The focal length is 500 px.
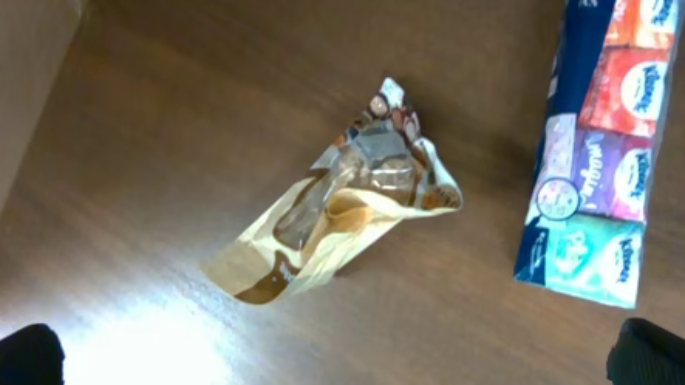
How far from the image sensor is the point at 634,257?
29.8 cm

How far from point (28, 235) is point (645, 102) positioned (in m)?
0.608

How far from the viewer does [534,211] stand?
32.0 centimetres

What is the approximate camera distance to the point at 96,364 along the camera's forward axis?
52.2 centimetres

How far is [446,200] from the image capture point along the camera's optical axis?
33.7cm

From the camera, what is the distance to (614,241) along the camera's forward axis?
30.1cm

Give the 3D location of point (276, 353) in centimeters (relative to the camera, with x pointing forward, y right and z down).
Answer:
(44.8, -5.8, 14.1)

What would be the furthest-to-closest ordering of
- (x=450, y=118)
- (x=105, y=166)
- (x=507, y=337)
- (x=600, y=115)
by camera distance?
(x=105, y=166) → (x=450, y=118) → (x=507, y=337) → (x=600, y=115)

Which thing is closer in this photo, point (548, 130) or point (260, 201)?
point (548, 130)

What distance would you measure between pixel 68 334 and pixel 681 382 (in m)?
0.588

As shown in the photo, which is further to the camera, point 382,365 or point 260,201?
point 260,201

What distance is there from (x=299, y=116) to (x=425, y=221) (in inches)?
5.81

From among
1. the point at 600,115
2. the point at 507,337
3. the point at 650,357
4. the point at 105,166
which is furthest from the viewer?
the point at 105,166

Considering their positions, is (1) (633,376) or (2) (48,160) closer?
(1) (633,376)

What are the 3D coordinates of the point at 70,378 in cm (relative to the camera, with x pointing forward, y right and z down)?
(53.4, -28.2, 19.2)

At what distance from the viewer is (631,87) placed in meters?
0.303

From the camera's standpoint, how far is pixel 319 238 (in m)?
0.363

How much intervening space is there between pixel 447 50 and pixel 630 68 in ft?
0.469

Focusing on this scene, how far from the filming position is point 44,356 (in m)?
0.090

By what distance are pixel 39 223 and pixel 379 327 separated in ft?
1.314

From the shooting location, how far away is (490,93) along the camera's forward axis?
1.278 feet

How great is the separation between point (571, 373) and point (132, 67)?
0.494 metres

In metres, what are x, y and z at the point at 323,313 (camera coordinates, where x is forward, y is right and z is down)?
(0.433, -0.015, 0.102)
